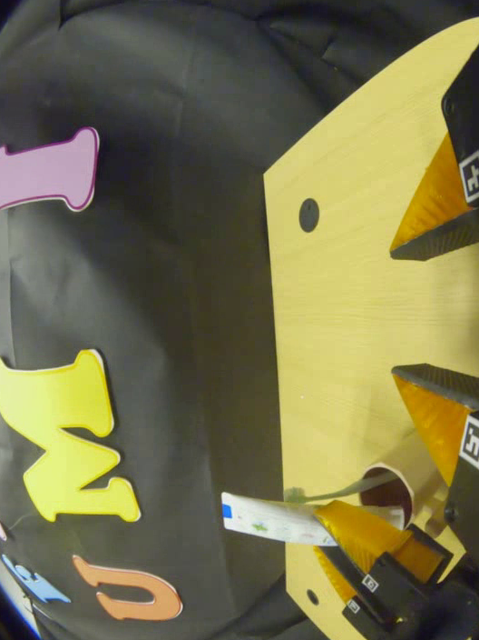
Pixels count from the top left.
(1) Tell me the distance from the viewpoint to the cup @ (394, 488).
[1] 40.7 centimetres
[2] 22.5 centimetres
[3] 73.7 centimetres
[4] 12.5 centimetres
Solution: [2] 22.5 centimetres
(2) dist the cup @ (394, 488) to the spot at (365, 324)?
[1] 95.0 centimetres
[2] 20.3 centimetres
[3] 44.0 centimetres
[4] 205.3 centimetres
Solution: [2] 20.3 centimetres
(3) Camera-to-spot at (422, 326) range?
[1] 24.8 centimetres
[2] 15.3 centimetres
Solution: [1] 24.8 centimetres
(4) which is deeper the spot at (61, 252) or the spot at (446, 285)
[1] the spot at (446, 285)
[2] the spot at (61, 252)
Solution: [2] the spot at (61, 252)
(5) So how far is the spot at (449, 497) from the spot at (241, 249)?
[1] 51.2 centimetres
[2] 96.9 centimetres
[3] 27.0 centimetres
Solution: [1] 51.2 centimetres
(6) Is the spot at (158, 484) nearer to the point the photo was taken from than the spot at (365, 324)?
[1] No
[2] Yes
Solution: [1] No
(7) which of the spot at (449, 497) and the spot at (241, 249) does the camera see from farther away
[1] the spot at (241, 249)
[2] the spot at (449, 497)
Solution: [1] the spot at (241, 249)
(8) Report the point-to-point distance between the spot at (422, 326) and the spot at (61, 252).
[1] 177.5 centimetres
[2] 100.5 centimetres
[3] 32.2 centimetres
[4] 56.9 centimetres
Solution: [4] 56.9 centimetres
